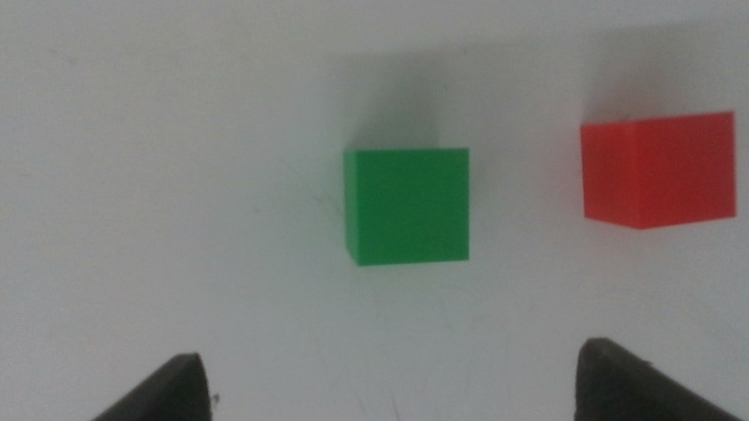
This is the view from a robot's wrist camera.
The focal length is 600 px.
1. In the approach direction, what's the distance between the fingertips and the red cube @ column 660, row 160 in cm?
About 15.0 centimetres
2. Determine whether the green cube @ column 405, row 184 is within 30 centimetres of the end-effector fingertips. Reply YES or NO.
YES
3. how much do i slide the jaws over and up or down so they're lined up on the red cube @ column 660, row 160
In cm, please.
Right by 11.5 centimetres and up by 1.2 centimetres
